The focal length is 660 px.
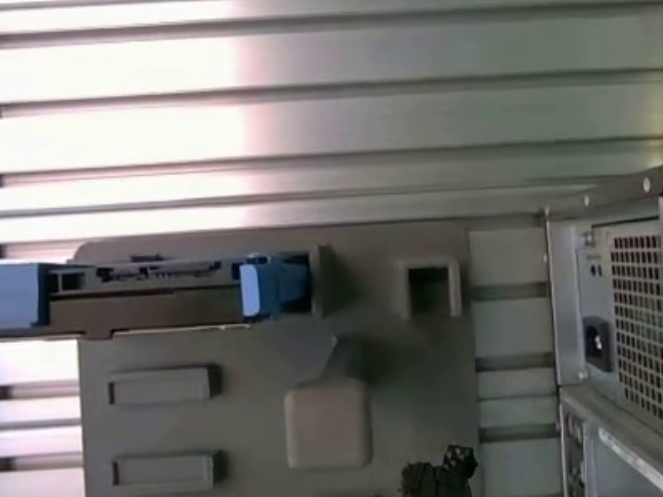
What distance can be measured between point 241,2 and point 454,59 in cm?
12.5

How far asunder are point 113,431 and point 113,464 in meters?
0.02

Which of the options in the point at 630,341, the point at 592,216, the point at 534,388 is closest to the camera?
the point at 630,341

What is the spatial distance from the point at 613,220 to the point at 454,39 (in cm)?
14.6

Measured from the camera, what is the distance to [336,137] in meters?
0.37

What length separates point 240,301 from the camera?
0.716ft

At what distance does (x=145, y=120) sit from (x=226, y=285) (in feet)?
0.64

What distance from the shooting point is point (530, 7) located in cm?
36.3

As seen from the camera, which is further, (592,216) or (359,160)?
(359,160)

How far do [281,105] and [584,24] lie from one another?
17.9cm

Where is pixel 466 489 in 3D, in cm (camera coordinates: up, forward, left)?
(-5.5, 14.8, -3.1)

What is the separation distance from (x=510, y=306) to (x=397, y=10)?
0.18m

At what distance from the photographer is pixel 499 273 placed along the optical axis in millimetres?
363

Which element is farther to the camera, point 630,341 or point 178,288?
point 630,341

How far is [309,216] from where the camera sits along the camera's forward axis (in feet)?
1.22

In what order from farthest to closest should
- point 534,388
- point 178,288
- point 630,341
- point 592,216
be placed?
1. point 534,388
2. point 592,216
3. point 630,341
4. point 178,288

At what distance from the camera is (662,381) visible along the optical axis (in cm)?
23.1

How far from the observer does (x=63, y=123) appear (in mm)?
386

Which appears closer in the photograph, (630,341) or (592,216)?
(630,341)

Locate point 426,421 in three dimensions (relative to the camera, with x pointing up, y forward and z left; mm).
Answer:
(-95, 361, -52)

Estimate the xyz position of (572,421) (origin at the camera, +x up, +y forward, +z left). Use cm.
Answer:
(-8.8, 32.7, -12.3)

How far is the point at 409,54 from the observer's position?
36.8 cm

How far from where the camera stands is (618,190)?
0.775 feet
